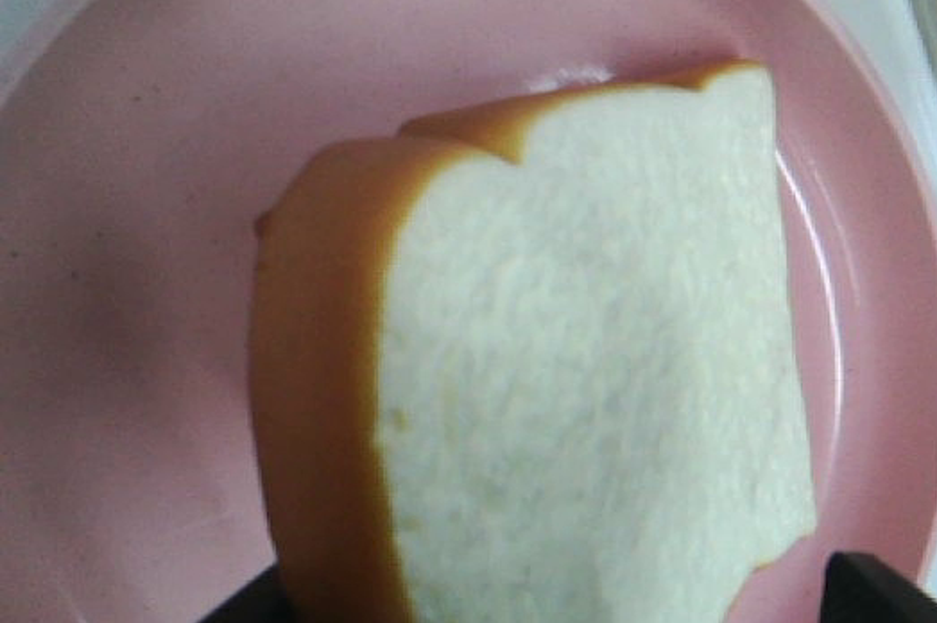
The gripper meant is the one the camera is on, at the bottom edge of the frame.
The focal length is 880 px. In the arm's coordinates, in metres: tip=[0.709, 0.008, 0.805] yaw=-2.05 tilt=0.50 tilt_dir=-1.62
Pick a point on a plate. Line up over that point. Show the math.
Plate: pixel (165, 117)
Going straight down, the gripper lands at: (414, 492)
Gap right in the image ≈ -0.043 m
Gap up in the image ≈ 0.070 m
Image right, in the arm's axes = (cos(yaw), sin(yaw)) = (cos(-2.05), sin(-2.05)) = (-0.461, -0.887)
Image up, in the arm's axes = (-sin(yaw), cos(yaw)) = (0.887, -0.461)
Move = gap right × image right + gap up × image up = -0.043 × (-0.461, -0.887) + 0.070 × (0.887, -0.461) = (0.082, 0.006) m
New position = tip + move = (0.709, 0.008) + (0.082, 0.006) = (0.791, 0.014) m
Length of the move = √(0.082² + 0.006²) = 0.082 m
Lined up to begin with (within 0.02 m)? 0.082 ≥ 0.02, so no
